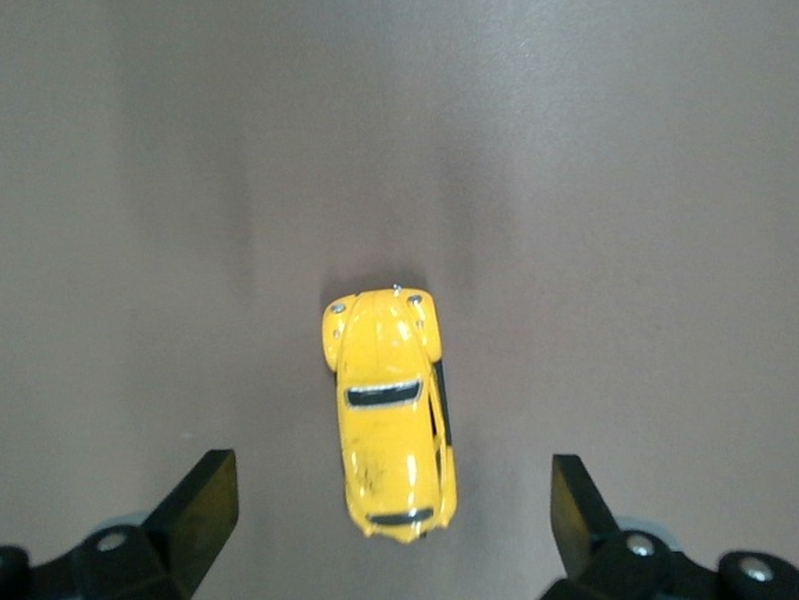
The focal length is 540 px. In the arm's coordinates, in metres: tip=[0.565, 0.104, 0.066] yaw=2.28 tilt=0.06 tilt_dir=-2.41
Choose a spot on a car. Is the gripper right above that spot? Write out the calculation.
Car: pixel (382, 347)
Going straight down, the gripper lands at: (404, 423)
Gap right in the picture ≈ -0.008 m
Gap up in the picture ≈ 0.027 m
Picture right, in the arm's axes = (cos(yaw), sin(yaw)) = (cos(2.28), sin(2.28)) = (-0.651, 0.759)
Picture up, in the arm's axes = (-sin(yaw), cos(yaw)) = (-0.759, -0.651)
Move = gap right × picture right + gap up × picture up = -0.008 × (-0.651, 0.759) + 0.027 × (-0.759, -0.651) = (-0.015, -0.024) m
Goal = tip + move = (0.565, 0.104) + (-0.015, -0.024) = (0.550, 0.080) m
Distance to move = √((-0.015)² + (-0.024)²) = 0.028 m
Lined up (within 0.02 m)? 0.028 ≥ 0.02, so no
